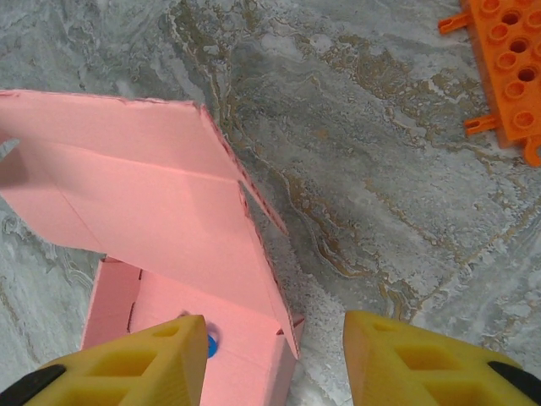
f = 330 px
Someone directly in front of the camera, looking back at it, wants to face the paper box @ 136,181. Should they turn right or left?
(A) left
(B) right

B

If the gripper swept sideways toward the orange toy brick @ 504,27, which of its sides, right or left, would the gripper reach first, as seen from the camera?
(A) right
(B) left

B

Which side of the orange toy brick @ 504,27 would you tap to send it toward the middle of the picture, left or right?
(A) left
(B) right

B

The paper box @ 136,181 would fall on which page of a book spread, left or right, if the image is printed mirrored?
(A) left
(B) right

B

